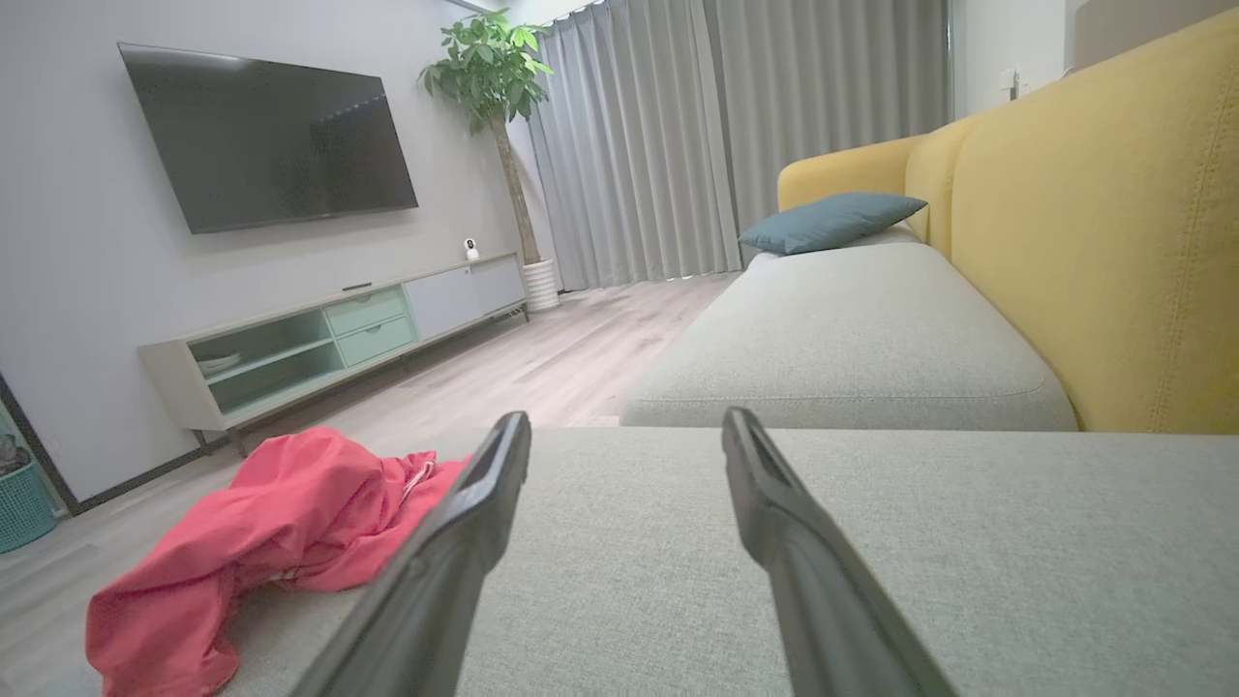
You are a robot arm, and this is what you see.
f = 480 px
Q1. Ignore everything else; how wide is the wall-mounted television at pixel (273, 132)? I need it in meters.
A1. Looks like 0.726 meters.

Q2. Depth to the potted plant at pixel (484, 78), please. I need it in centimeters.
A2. Its depth is about 308.3 centimeters.

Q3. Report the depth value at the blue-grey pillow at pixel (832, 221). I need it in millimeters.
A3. It's 1544 millimeters away.

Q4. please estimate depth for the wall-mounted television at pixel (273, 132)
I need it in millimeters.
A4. Somewhere near 2139 millimeters.

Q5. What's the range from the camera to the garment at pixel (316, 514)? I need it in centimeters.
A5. 33.1 centimeters from the camera.

